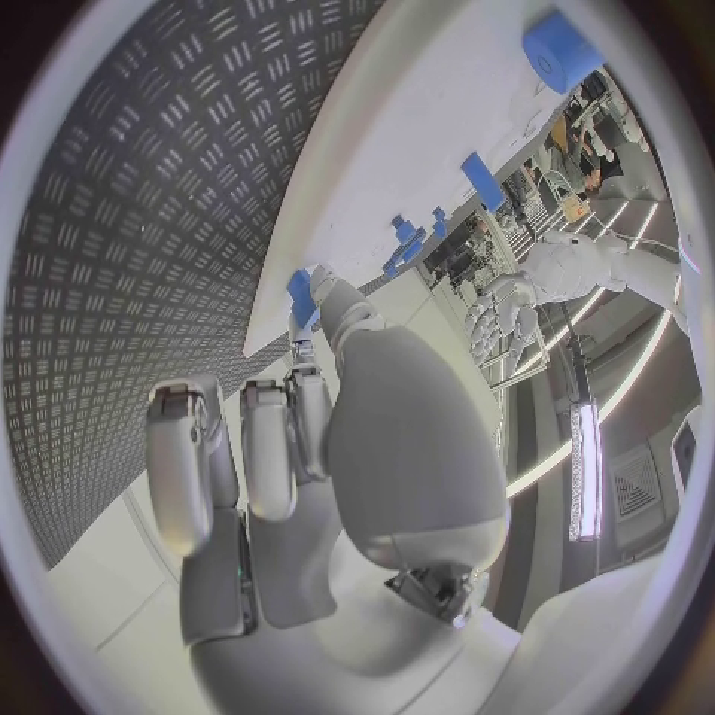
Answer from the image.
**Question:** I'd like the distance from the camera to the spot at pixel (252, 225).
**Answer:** Approximately 6.8 centimetres

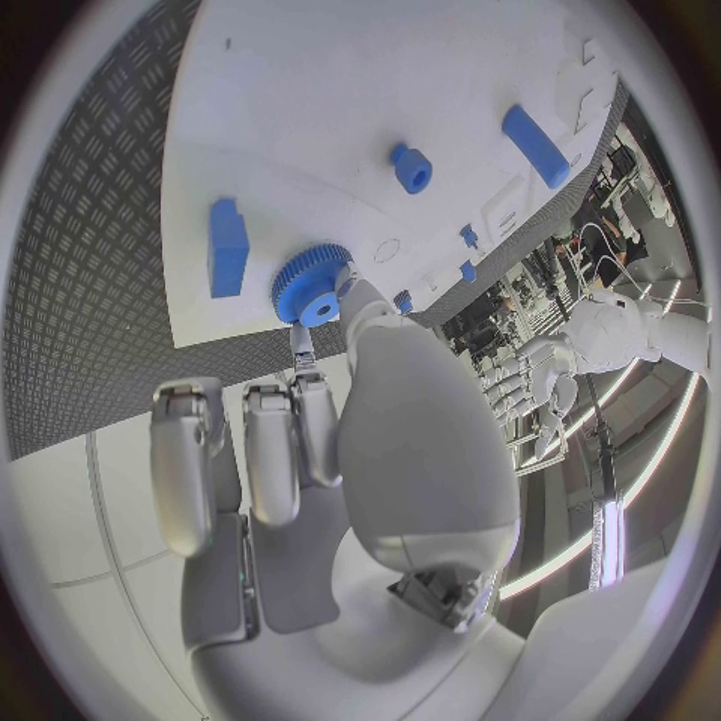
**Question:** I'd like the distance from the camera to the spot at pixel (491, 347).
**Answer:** Approximately 157.9 centimetres

